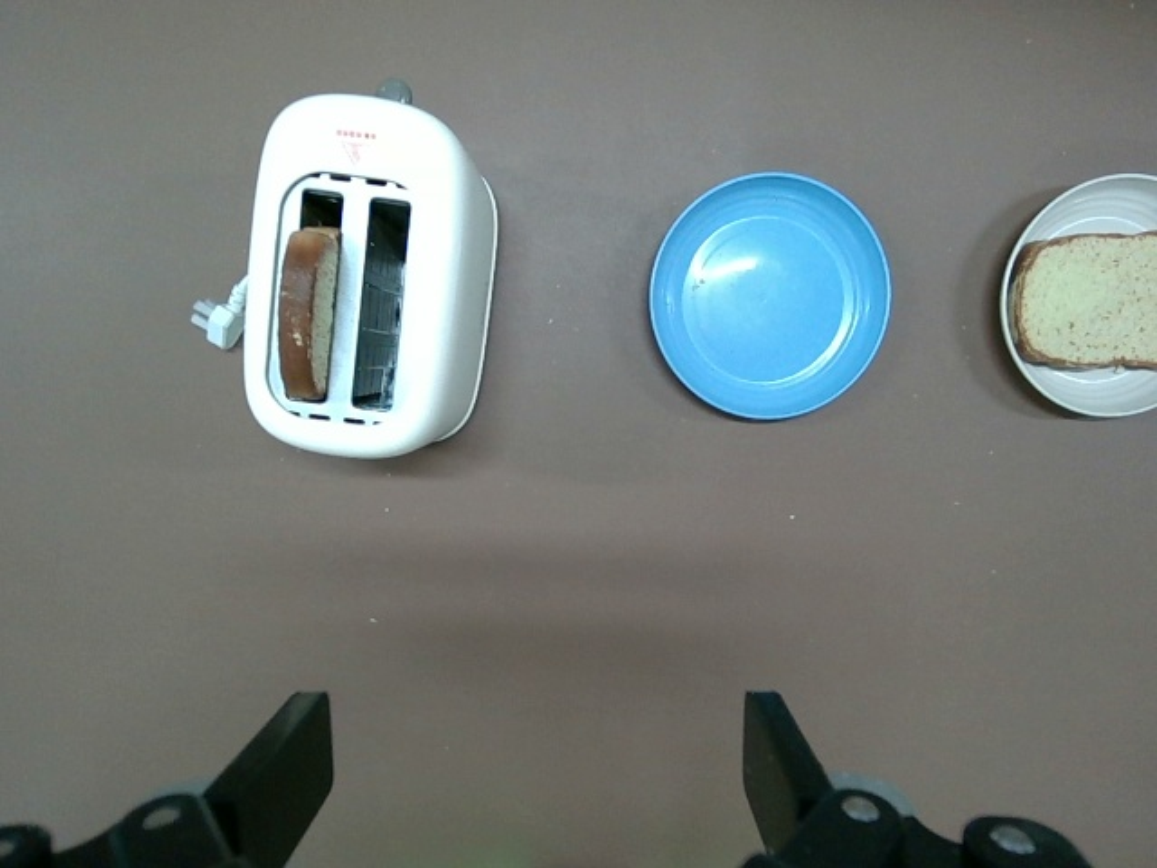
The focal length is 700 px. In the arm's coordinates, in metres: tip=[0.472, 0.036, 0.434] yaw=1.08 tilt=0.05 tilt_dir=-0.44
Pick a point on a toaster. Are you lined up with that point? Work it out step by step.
Toaster: pixel (371, 272)
Going straight down, the gripper lands at: (572, 440)
Error right in the image: about -0.125 m
Error up in the image: about 0.132 m
Image right, in the arm's axes = (cos(yaw), sin(yaw)) = (cos(1.08), sin(1.08)) = (0.471, 0.882)
Image up, in the arm's axes = (-sin(yaw), cos(yaw)) = (-0.882, 0.471)
Move = error right * image right + error up * image up = -0.125 * (0.471, 0.882) + 0.132 * (-0.882, 0.471) = (-0.175, -0.048) m
Target = tip + move = (0.472, 0.036) + (-0.175, -0.048) = (0.297, -0.012) m
Distance to move = sqrt((-0.175)^2 + (-0.048)^2) = 0.181 m
Lined up (within 0.02 m)? 0.181 >= 0.02, so no
